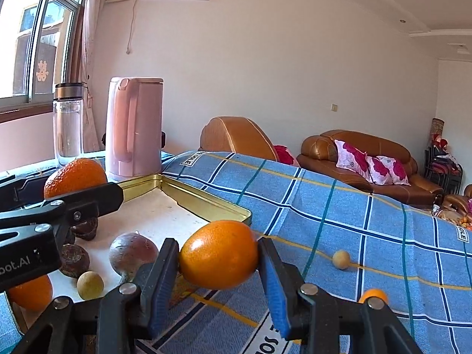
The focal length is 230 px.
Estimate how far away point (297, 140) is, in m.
2.661
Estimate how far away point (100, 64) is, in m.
2.120
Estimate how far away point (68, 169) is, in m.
0.126
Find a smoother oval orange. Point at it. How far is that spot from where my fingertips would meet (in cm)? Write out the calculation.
Where the fingertips would meet: pixel (218, 248), depth ≈ 12.9 cm
Smoother oval orange: pixel (219, 254), depth ≈ 9.9 cm
Ahead = object depth - fingertip depth = 9.9 - 12.9 = -3.0 cm
Right of the fingertips ≈ 0.0 cm
Down from the fingertips ≈ -0.5 cm
Straight-line distance = sqrt(ahead^2 + right^2 + down^2) = sqrt((-3.0)^2 + 0.0^2 + (-0.5)^2) = 3.0 cm
